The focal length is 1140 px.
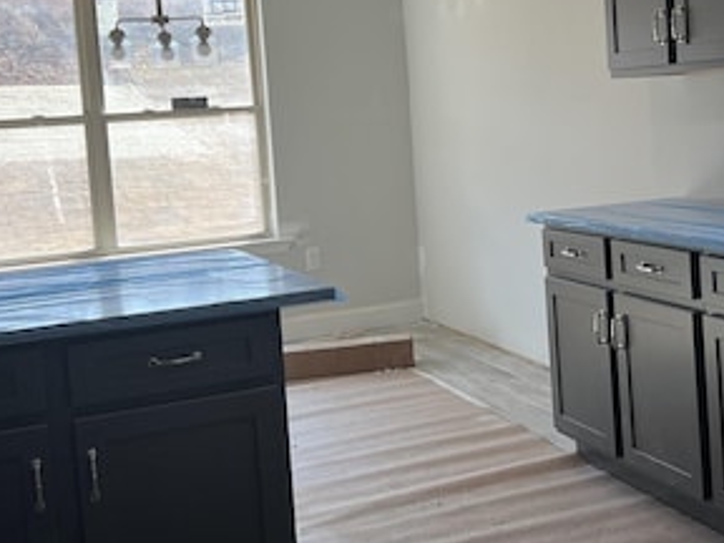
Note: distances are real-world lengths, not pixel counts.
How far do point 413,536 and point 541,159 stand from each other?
7.16ft

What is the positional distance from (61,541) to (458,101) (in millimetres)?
3823

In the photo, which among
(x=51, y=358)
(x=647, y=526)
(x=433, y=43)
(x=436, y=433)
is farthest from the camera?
(x=433, y=43)

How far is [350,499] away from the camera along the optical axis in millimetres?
3922

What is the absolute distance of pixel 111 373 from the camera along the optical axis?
2582 millimetres

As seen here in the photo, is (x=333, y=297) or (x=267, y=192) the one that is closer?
(x=333, y=297)

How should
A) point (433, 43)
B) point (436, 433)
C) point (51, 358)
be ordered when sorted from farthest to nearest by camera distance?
point (433, 43) → point (436, 433) → point (51, 358)

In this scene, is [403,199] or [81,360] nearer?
[81,360]

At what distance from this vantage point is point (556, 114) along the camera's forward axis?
4954 mm

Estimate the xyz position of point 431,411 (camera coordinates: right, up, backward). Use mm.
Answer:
(295, -578, -4830)

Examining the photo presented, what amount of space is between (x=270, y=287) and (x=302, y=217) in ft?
12.3

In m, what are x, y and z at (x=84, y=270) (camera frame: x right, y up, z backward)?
(-0.76, 0.01, -3.29)

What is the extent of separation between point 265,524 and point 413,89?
4.18m

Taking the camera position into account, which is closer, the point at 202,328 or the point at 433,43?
the point at 202,328

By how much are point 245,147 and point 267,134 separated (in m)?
0.14

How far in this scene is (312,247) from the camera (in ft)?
21.3

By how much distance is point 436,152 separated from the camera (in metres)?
6.33

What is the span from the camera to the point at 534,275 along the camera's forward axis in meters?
5.36

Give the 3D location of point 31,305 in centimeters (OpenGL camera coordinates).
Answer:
(-75, -7, -276)

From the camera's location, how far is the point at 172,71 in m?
6.17

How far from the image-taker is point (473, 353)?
5.78 meters

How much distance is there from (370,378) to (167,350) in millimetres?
2952

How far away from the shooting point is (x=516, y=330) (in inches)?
222
